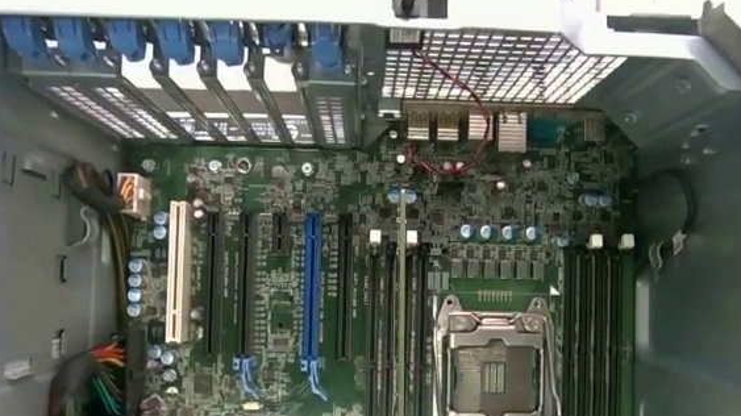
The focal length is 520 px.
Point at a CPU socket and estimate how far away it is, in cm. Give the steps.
Position in the image: (496, 398)
Edges: (434, 376), (553, 376)
Size in pixels = 553 - 434 = 119 px
Actual size ≈ 7.6 cm
Distance = focal length · actual size / size in pixels = 520 · 7.6 / 119 = 33.2 cm
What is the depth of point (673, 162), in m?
0.29
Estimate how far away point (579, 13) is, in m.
0.20
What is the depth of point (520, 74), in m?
0.26
